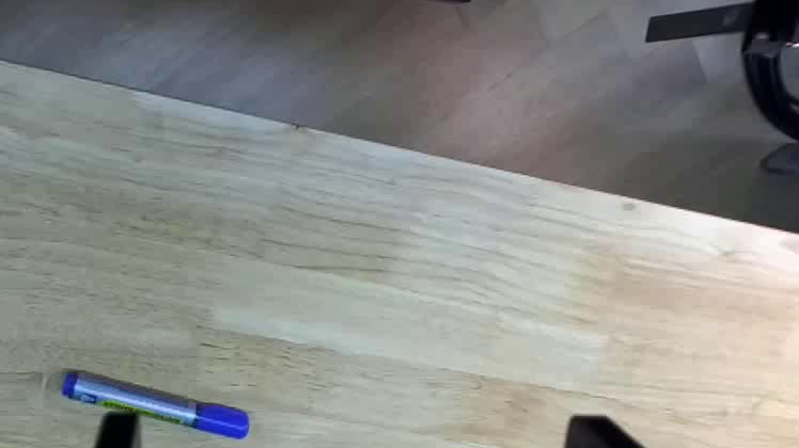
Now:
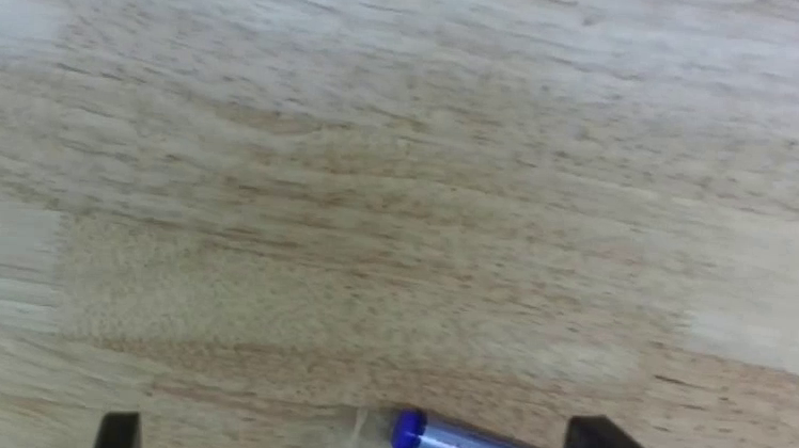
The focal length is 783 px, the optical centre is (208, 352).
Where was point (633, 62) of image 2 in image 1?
[163, 180]
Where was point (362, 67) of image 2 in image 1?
[21, 181]
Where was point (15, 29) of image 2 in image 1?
out of view
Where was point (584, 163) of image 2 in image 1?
[146, 232]
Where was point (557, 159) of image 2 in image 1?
[132, 230]
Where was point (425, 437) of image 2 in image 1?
[76, 386]
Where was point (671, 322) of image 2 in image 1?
[204, 314]
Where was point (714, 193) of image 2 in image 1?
[213, 246]
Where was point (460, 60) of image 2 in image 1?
[74, 178]
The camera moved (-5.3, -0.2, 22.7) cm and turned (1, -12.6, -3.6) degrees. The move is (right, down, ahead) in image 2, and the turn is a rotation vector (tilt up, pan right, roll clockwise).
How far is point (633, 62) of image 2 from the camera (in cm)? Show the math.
Match in image 1: (163, 180)
Lens distortion: small
Corrected for the turn = (163, 180) rotated by (-1, 12.6, 3.6) degrees = (347, 195)
Shift in x = 347 − 633 = -286 px
Pixels from centre = 347 − 208 = 139 px
Depth = (focal length × move right − pixels from centre × move ahead) / shift = (783 × (-5.3) − 139 × 22.7) / (-286) = (-4149.9 − 3155.3) / (-286) = -7305.2 / (-286) = 25.5 cm
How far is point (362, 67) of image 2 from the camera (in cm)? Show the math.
Match in image 1: (21, 181)
Lens distortion: small
Corrected for the turn = (21, 181) rotated by (-1, 12.6, 3.6) degrees = (207, 194)
Shift in x = 207 − 362 = -155 px
Pixels from centre = 207 − 208 = -1 px
Depth = (focal length × move right − pixels from centre × move ahead) / shift = (783 × (-5.3) − (-1) × 22.7) / (-155) = (-4149.9 − (-22.7)) / (-155) = -4127.2 / (-155) = 26.6 cm
